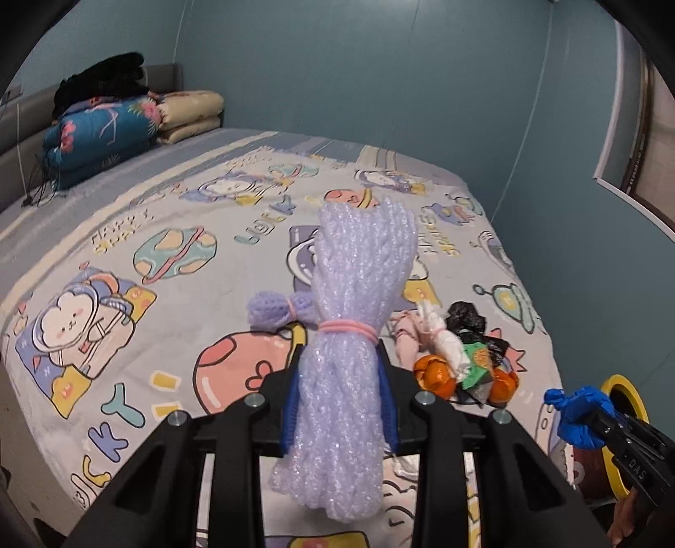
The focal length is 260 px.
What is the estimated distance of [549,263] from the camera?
83.7cm

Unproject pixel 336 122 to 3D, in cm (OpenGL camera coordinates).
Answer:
(-1.3, 105.2, -142.4)

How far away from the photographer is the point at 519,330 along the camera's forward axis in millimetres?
401

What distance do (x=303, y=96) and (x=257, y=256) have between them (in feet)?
4.87

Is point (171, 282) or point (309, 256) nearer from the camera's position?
point (171, 282)

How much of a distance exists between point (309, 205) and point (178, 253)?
34.2 centimetres

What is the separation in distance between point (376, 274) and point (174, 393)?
261 mm

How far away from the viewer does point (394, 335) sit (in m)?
0.36

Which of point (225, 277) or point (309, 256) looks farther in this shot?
point (309, 256)

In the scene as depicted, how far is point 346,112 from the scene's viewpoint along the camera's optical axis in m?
1.37

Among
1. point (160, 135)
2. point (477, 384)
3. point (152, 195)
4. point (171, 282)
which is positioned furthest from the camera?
point (160, 135)

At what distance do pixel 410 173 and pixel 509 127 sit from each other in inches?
34.45

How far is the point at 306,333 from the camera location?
335 millimetres

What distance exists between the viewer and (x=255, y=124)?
59.82 inches

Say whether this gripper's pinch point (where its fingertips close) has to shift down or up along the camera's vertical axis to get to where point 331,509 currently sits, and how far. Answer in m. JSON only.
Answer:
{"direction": "down", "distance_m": 0.037}

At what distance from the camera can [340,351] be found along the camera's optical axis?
0.316ft

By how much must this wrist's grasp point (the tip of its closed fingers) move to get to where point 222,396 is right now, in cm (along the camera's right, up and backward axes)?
(-12.5, -8.5, -11.4)

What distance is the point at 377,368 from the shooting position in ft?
0.31

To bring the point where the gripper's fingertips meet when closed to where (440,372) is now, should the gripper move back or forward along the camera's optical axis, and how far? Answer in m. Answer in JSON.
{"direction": "forward", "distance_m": 0.154}

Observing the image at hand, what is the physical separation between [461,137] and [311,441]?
1.73 m

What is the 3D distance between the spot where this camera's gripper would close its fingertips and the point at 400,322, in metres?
0.23

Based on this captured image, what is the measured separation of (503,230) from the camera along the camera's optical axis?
134.9cm

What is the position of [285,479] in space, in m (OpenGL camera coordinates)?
(-0.017, -0.062, -0.065)

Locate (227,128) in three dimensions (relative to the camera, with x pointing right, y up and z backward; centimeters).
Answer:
(-80.9, 116.0, -151.8)

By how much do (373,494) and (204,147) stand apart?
1401 millimetres

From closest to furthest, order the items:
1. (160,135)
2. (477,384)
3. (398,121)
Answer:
(477,384)
(160,135)
(398,121)
